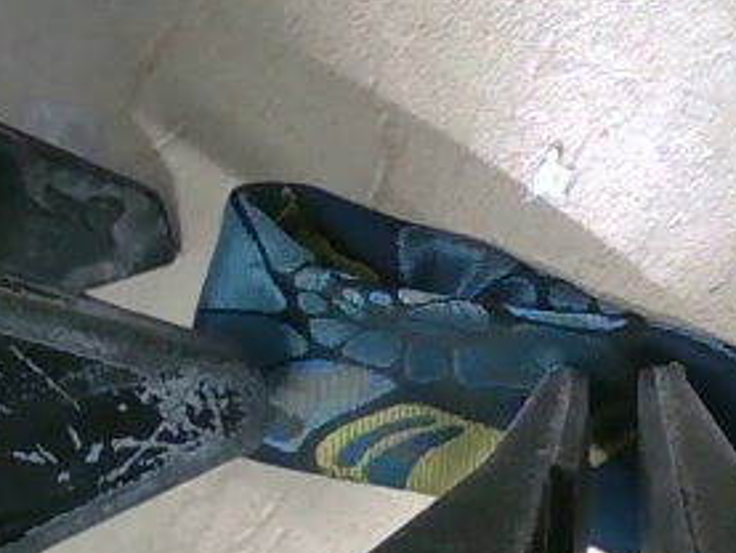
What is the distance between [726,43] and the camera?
13.1cm

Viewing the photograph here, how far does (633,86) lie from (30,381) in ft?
0.25

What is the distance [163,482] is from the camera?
143 millimetres

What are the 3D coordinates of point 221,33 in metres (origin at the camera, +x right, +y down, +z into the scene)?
(-0.020, -0.035, 0.172)

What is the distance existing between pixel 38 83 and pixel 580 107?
3.63 inches

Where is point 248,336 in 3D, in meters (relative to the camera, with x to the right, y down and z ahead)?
(-0.014, 0.008, 0.154)

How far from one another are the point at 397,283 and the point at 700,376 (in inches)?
1.62

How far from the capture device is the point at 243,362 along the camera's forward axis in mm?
147

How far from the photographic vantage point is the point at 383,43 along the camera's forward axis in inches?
6.20

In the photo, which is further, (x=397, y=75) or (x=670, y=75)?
(x=397, y=75)

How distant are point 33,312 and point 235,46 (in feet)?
0.19

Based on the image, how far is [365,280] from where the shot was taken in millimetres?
152

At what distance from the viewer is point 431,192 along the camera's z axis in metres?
0.16

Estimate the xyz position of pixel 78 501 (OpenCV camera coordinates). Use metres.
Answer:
(-0.031, 0.025, 0.138)

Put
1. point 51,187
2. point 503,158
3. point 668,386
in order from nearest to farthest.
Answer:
point 668,386
point 503,158
point 51,187

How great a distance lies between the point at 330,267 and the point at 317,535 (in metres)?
0.06

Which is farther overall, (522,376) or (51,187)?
(51,187)

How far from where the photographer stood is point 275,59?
16.8 centimetres

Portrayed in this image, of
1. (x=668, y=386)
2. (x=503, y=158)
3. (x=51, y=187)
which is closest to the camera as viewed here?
(x=668, y=386)

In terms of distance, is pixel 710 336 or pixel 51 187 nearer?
pixel 710 336

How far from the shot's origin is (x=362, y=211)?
0.528ft

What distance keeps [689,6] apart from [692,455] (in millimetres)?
56

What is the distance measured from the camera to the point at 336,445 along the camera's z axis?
15.6 cm
